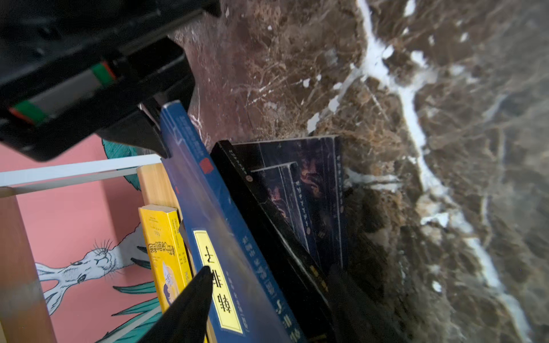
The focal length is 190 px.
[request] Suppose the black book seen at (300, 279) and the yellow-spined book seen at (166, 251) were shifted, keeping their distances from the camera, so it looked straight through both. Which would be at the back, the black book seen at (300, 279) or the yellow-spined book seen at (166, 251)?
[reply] the yellow-spined book
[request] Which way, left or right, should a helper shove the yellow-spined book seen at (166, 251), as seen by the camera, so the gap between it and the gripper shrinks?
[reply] right
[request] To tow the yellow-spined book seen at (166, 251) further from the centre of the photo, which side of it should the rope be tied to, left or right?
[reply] left
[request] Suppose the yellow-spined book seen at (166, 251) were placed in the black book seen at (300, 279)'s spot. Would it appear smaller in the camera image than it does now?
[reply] no
